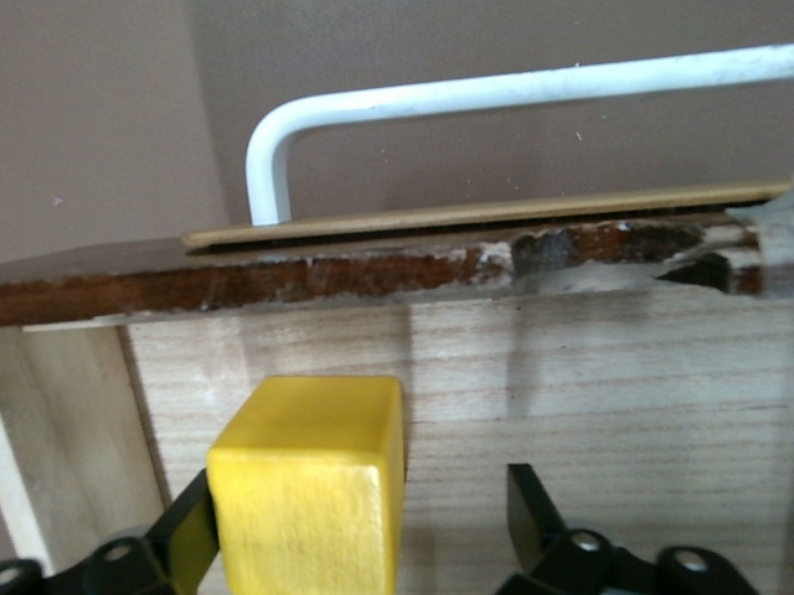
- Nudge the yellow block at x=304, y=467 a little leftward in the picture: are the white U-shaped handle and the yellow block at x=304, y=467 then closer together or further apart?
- further apart
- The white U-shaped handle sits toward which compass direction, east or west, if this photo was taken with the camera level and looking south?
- west
